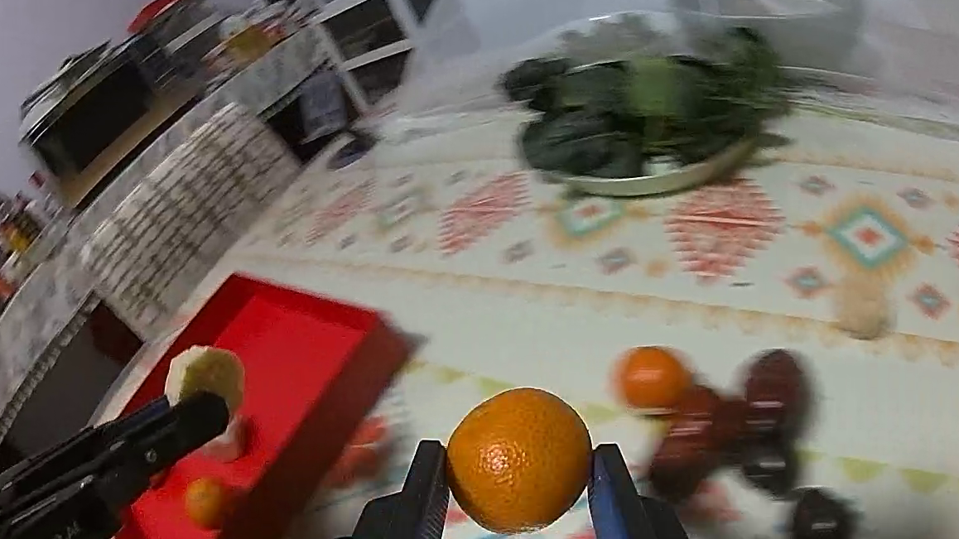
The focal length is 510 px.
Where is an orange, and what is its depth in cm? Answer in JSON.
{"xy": [518, 456], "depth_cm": 10.5}
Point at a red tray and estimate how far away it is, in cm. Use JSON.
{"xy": [293, 374], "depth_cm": 32.9}
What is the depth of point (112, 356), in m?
1.314
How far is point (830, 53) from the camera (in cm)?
29.2
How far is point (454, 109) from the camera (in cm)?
52.3
